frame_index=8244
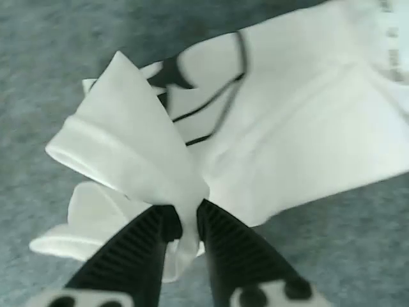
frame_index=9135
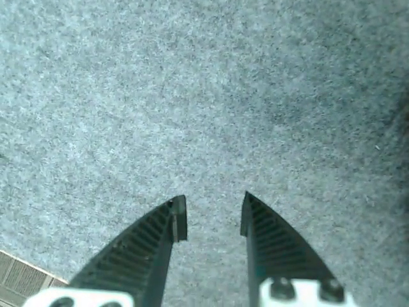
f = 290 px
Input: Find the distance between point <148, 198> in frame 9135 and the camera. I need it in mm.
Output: 213 mm
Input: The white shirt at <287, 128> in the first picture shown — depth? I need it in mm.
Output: 191 mm
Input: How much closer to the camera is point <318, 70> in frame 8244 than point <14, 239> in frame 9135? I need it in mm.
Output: 35 mm
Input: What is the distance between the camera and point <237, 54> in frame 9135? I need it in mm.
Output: 180 mm
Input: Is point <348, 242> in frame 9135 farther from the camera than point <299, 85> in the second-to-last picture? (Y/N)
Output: Y
